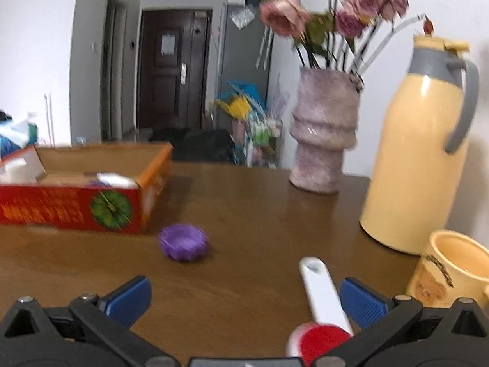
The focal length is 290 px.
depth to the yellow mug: 20.6 cm.
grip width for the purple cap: 5.5 cm.
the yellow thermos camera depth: 32.2 cm.
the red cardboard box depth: 32.4 cm.
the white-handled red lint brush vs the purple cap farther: The purple cap.
